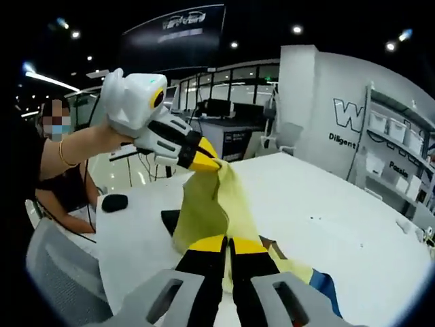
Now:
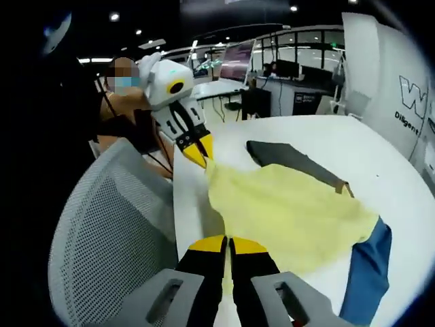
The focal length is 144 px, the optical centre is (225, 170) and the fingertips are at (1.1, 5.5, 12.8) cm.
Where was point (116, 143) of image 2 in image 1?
[40, 225]
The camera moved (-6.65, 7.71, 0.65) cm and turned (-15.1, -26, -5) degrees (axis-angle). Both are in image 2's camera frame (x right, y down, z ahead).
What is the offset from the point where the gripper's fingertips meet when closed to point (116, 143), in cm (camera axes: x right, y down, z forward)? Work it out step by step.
Same point in image 1: (40, 225)
Lens distortion: too large to triangulate
Depth by eye: about 20.2 cm
Right of the camera: about -19.6 cm
Down from the camera: about -4.9 cm
Offset = (right, down, depth) - fingertips = (-19.6, -4.9, 20.2) - (1.1, 5.5, 12.8) = (-20.7, -10.4, 7.4) cm
Is that point where the fingertips would close? no
